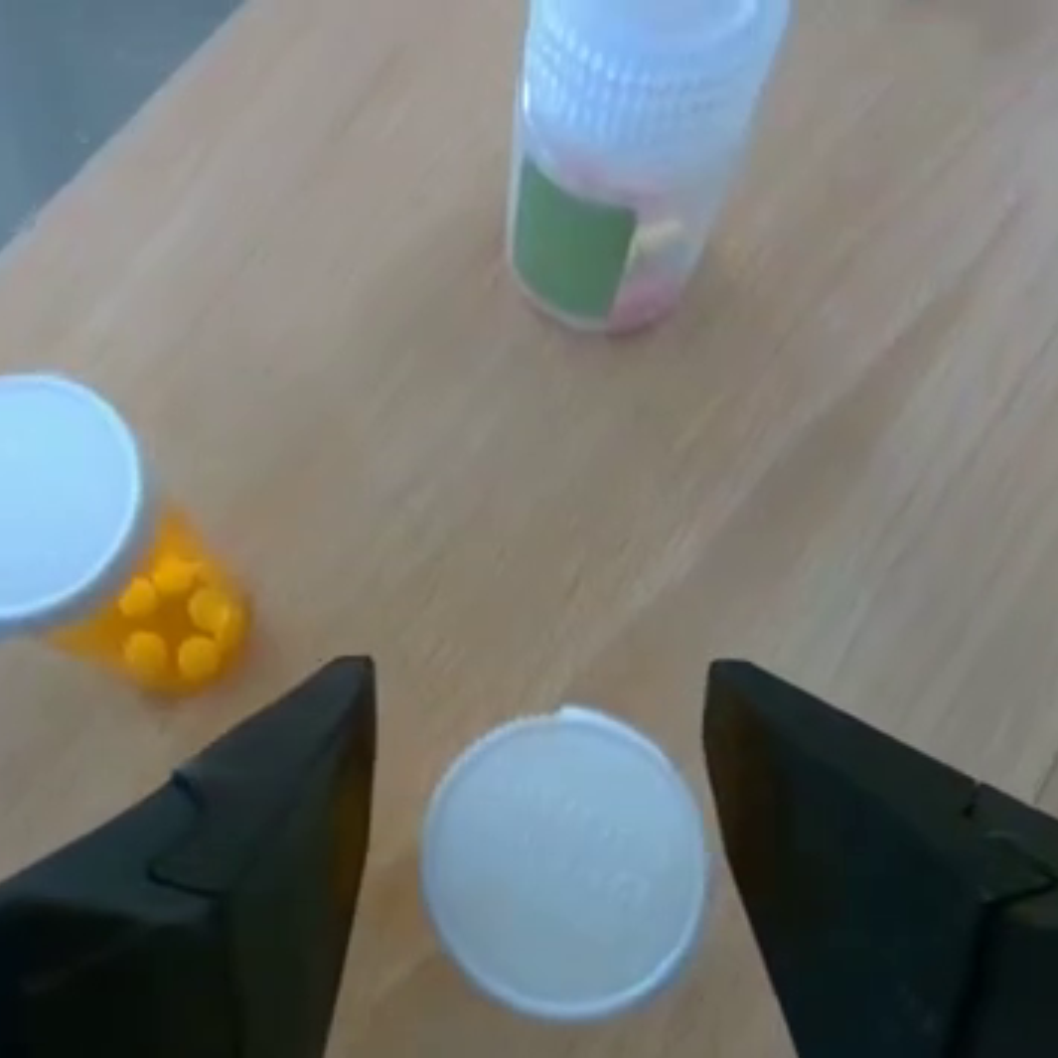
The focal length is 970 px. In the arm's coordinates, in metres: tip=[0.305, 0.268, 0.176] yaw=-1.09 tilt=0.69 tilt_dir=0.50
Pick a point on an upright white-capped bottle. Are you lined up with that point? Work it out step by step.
Upright white-capped bottle: pixel (561, 859)
Spot straight below the gripper: (543, 751)
Error right in the picture ~ -0.002 m
Error up in the picture ~ -0.017 m
Picture right, in the arm's axes = (cos(yaw), sin(yaw)) = (cos(-1.09), sin(-1.09)) = (0.462, -0.887)
Picture up, in the arm's axes = (-sin(yaw), cos(yaw)) = (0.887, 0.462)
Move = error right * picture right + error up * picture up = -0.002 * (0.462, -0.887) + (-0.017) * (0.887, 0.462) = (-0.016, -0.006) m
Goal = tip + move = (0.305, 0.268) + (-0.016, -0.006) = (0.289, 0.262) m
Length of the move = sqrt((-0.016)**2 + (-0.006)**2) = 0.017 m
Lined up (within 0.02 m)? 0.017 < 0.02, so yes
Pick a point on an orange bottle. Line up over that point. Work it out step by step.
Orange bottle: pixel (46, 540)
Spot straight below the gripper: (543, 751)
Error right in the picture ~ -0.050 m
Error up in the picture ~ 0.012 m
Picture right, in the arm's axes = (cos(yaw), sin(yaw)) = (cos(-1.09), sin(-1.09)) = (0.462, -0.887)
Picture up, in the arm's axes = (-sin(yaw), cos(yaw)) = (0.887, 0.462)
Move = error right * picture right + error up * picture up = -0.050 * (0.462, -0.887) + 0.012 * (0.887, 0.462) = (-0.012, 0.050) m
Goal = tip + move = (0.305, 0.268) + (-0.012, 0.050) = (0.293, 0.318) m
Length of the move = sqrt((-0.012)**2 + 0.050**2) = 0.051 m
Lined up before the move (within 0.02 m)? 0.051 >= 0.02, so no
